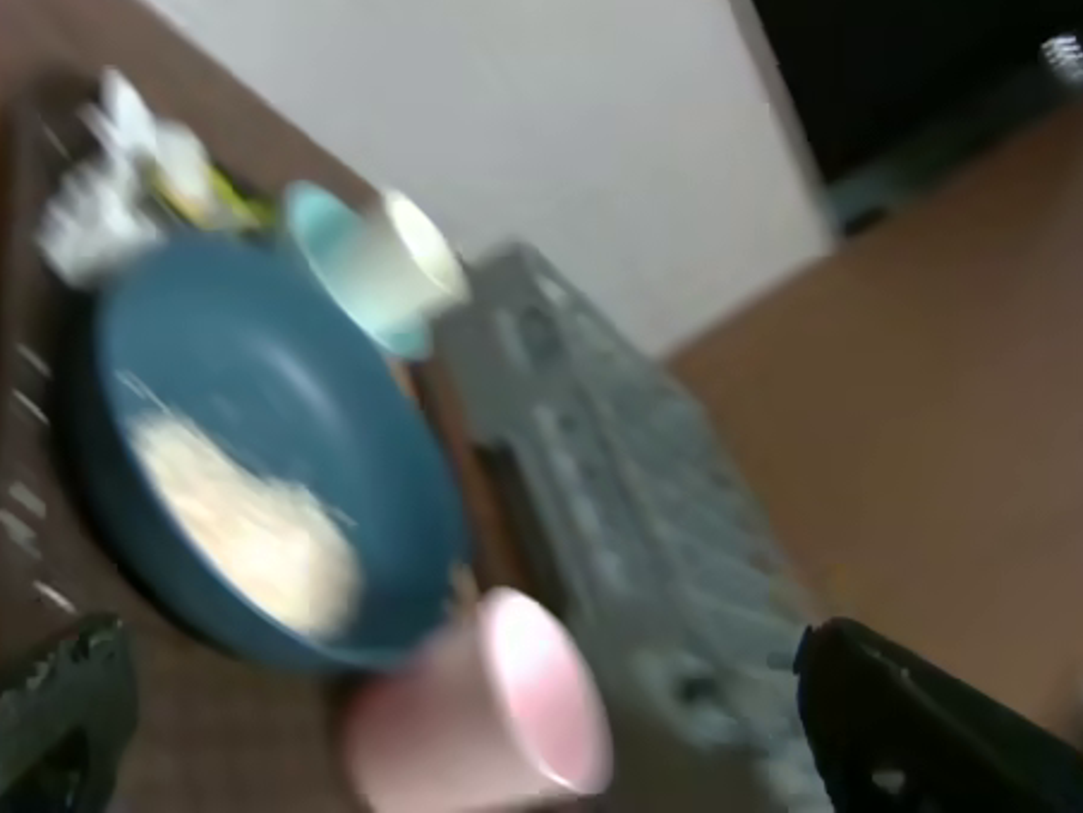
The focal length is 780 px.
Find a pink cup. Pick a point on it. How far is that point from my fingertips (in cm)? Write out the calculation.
Where the fingertips would meet: at (460, 659), depth ~ 9.5 cm
Pink cup: at (475, 732), depth ~ 27.4 cm
Ahead = object depth - fingertip depth = 27.4 - 9.5 = 17.9 cm
Right of the fingertips ~ 0.3 cm
Down from the fingertips ~ 8.9 cm
Straight-line distance = sqrt(ahead**2 + right**2 + down**2) = sqrt(17.9**2 + 0.3**2 + 8.9**2) = 20.0 cm
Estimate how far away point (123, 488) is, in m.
0.251
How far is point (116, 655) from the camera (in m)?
0.091
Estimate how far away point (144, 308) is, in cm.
32.5
